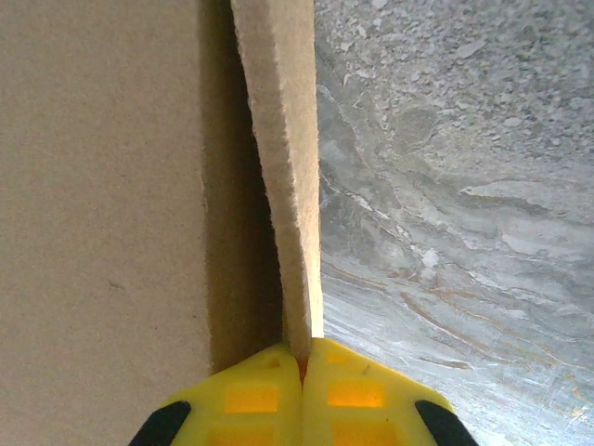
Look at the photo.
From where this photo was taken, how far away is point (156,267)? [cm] ~8.5 centimeters
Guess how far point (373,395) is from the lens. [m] ~0.070 meters
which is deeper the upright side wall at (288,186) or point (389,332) point (389,332)
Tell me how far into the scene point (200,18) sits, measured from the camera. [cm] ~6.6 centimeters
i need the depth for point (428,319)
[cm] ~15.5 centimeters
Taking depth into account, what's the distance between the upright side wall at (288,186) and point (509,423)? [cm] ~18.7 centimeters
